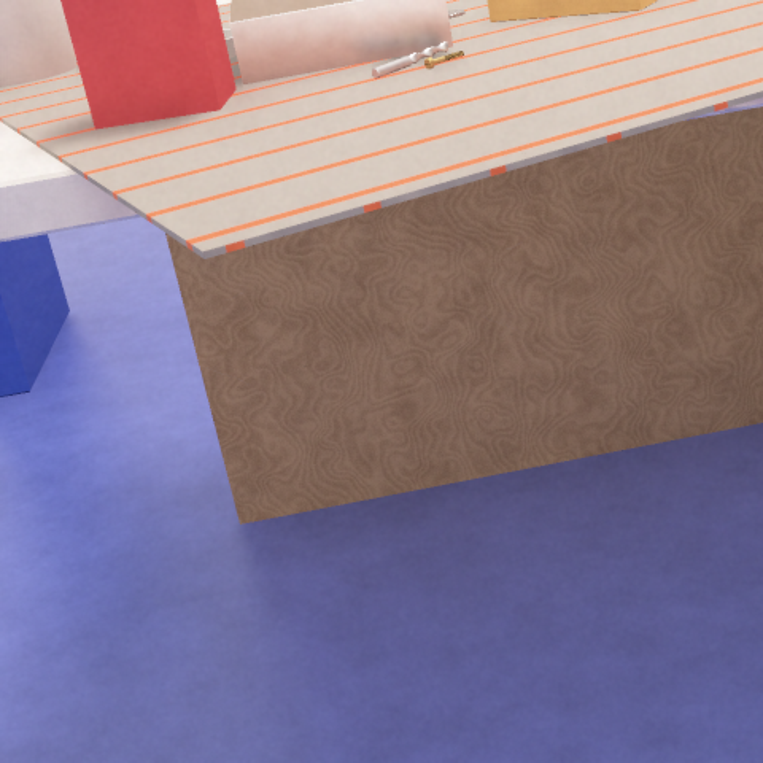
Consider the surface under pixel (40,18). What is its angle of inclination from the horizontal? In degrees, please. 87
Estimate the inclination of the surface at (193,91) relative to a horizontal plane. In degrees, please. 90
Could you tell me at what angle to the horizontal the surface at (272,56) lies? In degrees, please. 90
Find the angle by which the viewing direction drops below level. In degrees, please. 22
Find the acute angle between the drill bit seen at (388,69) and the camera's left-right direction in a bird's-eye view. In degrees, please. 50
